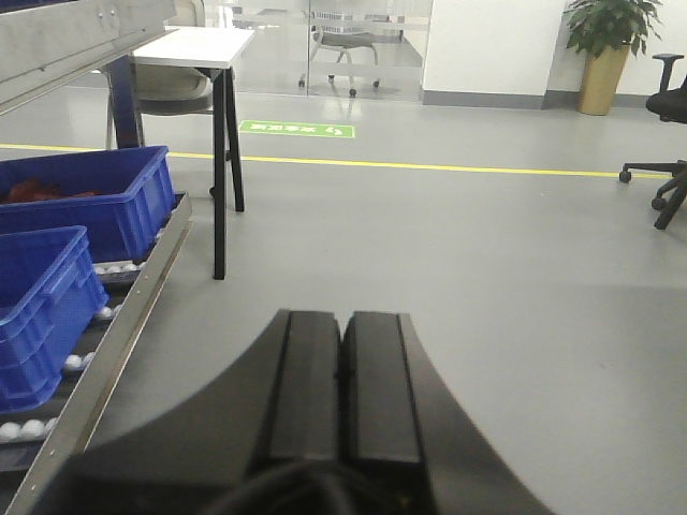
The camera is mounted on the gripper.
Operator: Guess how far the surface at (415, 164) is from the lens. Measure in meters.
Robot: 2.998 m
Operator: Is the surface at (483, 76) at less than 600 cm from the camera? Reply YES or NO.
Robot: YES
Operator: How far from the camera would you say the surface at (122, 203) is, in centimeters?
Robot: 119.1 cm
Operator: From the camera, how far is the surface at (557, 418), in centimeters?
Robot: 133.5 cm
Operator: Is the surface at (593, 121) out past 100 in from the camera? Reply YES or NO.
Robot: YES
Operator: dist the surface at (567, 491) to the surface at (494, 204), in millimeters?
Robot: 1584 mm
